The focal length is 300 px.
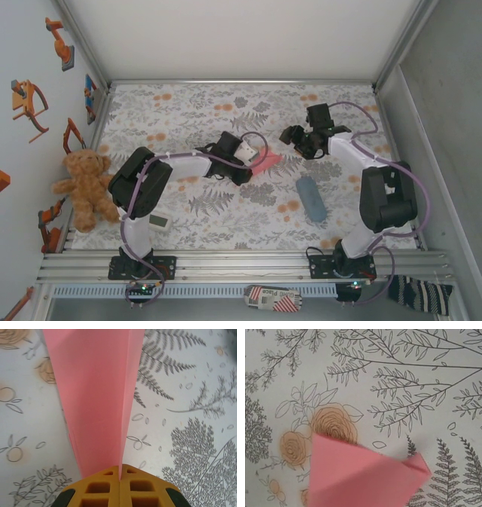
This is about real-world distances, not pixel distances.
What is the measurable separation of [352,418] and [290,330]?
0.250ft

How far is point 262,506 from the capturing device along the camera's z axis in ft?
0.847

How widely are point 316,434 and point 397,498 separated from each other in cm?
7.2

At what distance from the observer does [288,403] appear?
222 mm

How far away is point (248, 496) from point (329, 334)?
0.540 feet

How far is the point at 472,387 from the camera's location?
0.151 metres

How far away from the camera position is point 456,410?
0.157 metres

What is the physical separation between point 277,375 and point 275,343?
0.91 inches

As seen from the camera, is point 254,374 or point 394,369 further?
point 254,374

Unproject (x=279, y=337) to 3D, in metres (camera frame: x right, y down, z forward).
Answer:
(-0.060, -0.057, 0.218)

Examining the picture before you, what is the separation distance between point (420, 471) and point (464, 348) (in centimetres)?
7.0

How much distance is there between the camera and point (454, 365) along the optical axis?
15.4cm

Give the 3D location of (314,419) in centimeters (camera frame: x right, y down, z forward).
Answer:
(-3.4, 0.1, 21.1)

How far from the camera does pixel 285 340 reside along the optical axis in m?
0.215

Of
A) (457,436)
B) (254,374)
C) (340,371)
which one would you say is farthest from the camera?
(254,374)

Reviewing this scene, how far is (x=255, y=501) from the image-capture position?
0.862ft

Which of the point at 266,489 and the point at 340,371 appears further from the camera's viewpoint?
the point at 266,489

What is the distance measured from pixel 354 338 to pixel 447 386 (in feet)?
0.211

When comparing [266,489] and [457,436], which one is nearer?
[457,436]

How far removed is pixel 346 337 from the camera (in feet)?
0.614

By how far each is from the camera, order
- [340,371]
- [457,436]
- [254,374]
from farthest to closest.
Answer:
[254,374], [340,371], [457,436]

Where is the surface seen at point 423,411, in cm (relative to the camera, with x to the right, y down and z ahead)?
(3.3, -0.3, 16.7)

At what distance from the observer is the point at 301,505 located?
0.759 ft
